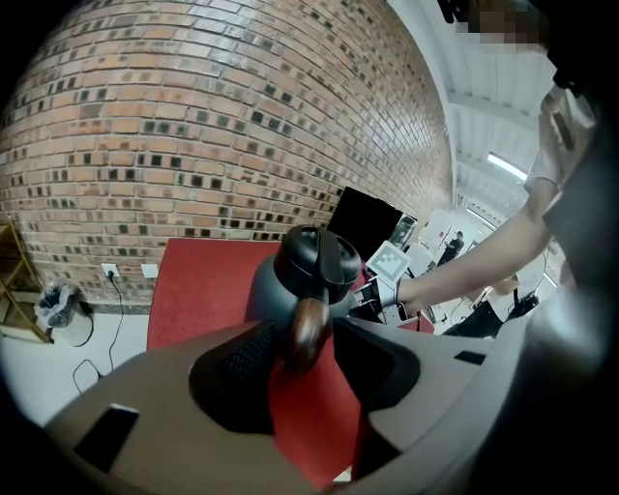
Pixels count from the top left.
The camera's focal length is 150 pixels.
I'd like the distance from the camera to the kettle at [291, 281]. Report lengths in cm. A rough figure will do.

Estimated at 12 centimetres.

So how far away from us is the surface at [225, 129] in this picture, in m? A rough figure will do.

0.43 metres, roughly.

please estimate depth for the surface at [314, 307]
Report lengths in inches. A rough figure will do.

Estimated at 4 inches.

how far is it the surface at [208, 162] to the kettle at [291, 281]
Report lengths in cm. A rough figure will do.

Close to 61 centimetres.

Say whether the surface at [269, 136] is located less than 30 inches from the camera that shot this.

Yep

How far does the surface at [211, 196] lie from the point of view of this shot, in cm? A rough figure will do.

55 centimetres, roughly.

